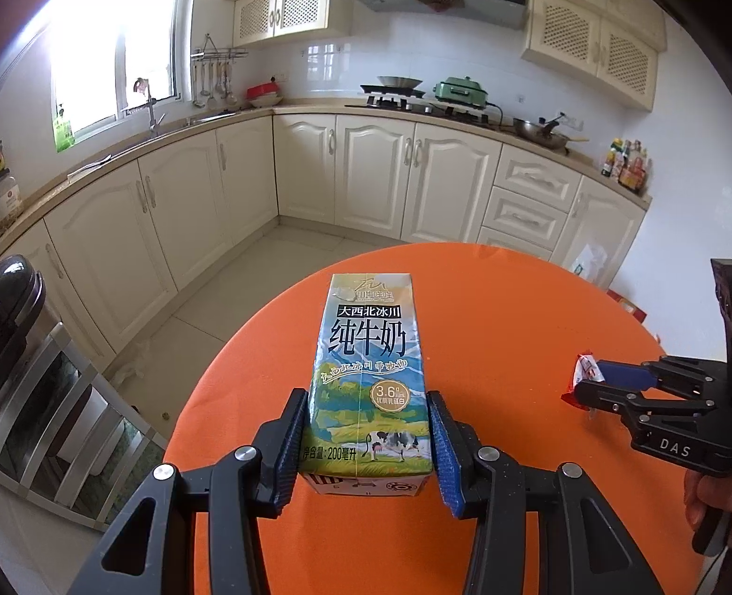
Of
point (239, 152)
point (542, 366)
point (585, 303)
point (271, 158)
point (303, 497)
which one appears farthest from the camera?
point (271, 158)

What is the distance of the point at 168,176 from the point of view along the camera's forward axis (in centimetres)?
95.0

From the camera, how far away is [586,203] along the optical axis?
1015 mm

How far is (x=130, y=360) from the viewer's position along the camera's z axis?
0.978 m

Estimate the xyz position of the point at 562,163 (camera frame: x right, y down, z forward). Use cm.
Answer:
(84.6, -60.7, 97.7)

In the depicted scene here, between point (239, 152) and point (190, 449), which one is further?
point (239, 152)

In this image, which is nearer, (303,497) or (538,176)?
(303,497)

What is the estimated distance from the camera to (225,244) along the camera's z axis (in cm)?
142.6

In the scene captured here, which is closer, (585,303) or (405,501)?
(405,501)

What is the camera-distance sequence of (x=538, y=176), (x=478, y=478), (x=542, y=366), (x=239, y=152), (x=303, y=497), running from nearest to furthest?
(x=478, y=478) → (x=303, y=497) → (x=542, y=366) → (x=538, y=176) → (x=239, y=152)

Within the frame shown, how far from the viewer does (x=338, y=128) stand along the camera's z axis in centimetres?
130.3

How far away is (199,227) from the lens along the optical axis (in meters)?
1.221

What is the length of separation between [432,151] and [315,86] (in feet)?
3.821

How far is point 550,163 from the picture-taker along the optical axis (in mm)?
1003

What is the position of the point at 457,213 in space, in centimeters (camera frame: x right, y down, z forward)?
(44.1, -41.4, 134.9)

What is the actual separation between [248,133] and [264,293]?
0.855 m

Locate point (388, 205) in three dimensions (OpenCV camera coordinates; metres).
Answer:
(0.117, -0.478, 1.472)

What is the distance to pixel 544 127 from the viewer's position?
1042mm

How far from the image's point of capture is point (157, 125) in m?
1.097

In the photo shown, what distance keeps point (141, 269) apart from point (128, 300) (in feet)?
0.467

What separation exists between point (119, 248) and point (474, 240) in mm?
1596

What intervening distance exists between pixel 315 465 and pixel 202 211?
1.432 m

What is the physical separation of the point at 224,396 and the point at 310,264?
138.6 centimetres
